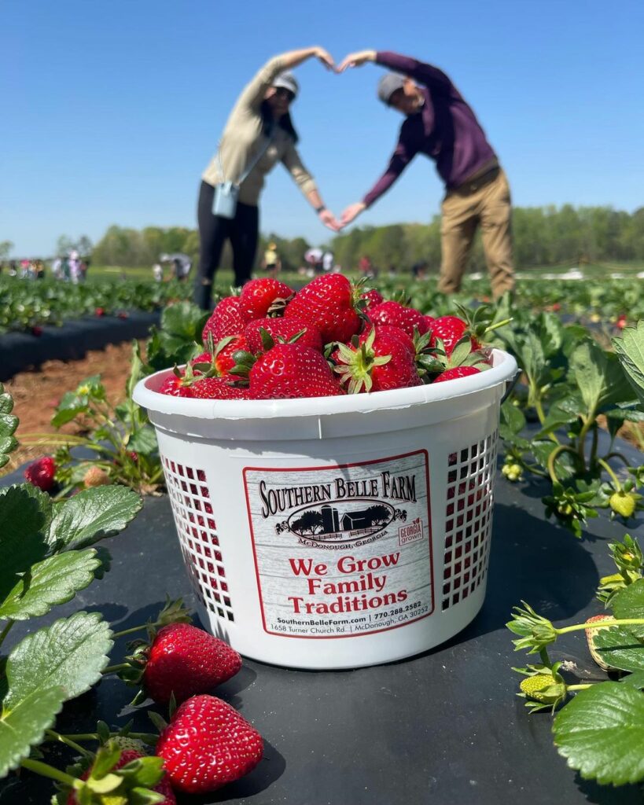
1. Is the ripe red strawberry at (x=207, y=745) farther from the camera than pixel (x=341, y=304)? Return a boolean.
false
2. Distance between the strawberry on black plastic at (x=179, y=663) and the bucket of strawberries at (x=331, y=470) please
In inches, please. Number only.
4.7
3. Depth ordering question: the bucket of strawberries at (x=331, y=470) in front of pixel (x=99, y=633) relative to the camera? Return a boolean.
false
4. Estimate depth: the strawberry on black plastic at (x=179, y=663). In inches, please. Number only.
17.0
